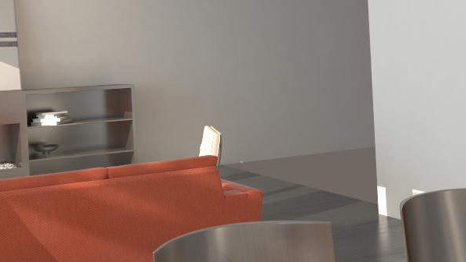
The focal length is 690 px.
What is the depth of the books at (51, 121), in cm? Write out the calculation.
Opposite edges: (32, 121), (71, 121)
Real size ≈ 44.2 cm
Apparent size = 71 - 32 = 39 px
Distance = focal length * real size / apparent size = 690 * 44.2 / 39 = 782.0 cm
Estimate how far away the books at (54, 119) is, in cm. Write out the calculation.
Opposite edges: (32, 119), (71, 119)
Real size ≈ 44.1 cm
Apparent size = 71 - 32 = 39 px
Distance = focal length * real size / apparent size = 690 * 44.1 / 39 = 780.2 cm
